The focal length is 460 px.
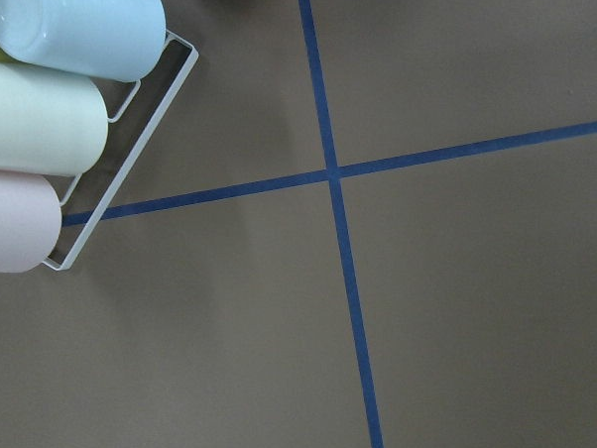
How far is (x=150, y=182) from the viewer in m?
0.410

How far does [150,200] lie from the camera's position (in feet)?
1.346

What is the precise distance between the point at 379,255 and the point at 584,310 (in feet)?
0.584

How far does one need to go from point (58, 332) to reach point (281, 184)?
0.241 metres

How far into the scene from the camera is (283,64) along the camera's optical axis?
15.98 inches

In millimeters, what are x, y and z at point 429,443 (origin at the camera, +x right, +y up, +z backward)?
(113, -189, -393)

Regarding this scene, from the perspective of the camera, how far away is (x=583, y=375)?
387 millimetres

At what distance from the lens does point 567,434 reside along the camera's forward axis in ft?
1.269

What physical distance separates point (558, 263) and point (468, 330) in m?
0.095

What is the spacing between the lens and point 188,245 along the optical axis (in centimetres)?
40.8

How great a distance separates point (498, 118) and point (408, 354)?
216 millimetres

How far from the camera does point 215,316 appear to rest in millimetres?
405

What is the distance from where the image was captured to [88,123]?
30.9 centimetres

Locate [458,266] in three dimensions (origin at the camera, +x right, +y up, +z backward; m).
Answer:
(0.137, -0.036, -0.394)

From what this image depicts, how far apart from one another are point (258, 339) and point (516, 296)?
22.4 cm

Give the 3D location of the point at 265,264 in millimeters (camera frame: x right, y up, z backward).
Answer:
(-29, -35, -404)

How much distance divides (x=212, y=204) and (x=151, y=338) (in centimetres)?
13.1

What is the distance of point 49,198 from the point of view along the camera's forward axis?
1.029ft
